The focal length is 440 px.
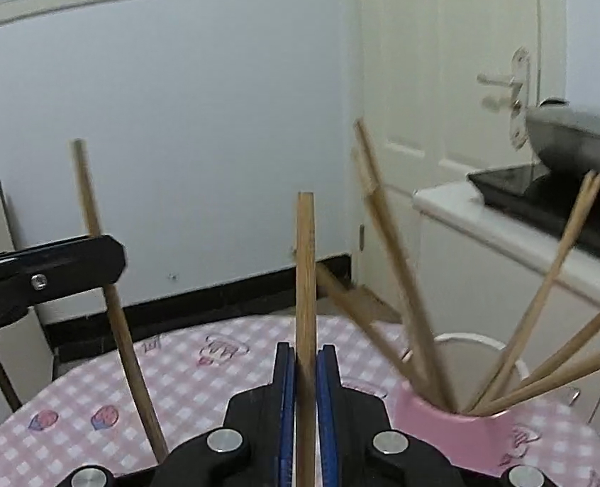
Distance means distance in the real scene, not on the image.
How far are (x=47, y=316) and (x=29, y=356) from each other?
14.07 inches

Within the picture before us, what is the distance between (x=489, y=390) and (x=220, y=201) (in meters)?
1.506

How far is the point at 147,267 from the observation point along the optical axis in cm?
164.4

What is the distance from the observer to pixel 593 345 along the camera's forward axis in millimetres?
398

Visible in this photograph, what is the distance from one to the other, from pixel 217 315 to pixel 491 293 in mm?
1369

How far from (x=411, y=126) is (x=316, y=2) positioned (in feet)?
2.045

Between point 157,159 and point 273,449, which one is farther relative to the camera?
point 157,159

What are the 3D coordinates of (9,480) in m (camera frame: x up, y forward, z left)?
(-0.198, 0.267, 0.244)

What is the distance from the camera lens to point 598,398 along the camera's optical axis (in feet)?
1.300

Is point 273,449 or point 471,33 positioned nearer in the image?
point 273,449

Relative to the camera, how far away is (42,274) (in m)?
0.124

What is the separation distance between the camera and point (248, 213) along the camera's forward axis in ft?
5.678

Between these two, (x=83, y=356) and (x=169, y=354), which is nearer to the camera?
(x=169, y=354)

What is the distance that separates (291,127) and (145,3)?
735mm

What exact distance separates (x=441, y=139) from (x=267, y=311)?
0.966 metres

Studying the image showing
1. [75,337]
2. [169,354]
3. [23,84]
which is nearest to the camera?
[169,354]

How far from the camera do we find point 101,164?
1.438m

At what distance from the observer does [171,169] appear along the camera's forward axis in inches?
60.92

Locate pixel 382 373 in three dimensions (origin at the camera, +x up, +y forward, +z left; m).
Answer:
(-0.123, 0.398, -0.078)

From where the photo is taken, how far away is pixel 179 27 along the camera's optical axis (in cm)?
137.0

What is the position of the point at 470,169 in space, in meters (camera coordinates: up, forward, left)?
(0.216, 1.189, -0.492)

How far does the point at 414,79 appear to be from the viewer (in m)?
1.318

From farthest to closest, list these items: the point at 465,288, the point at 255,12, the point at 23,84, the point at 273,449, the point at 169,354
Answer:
the point at 255,12 > the point at 23,84 > the point at 465,288 > the point at 169,354 > the point at 273,449
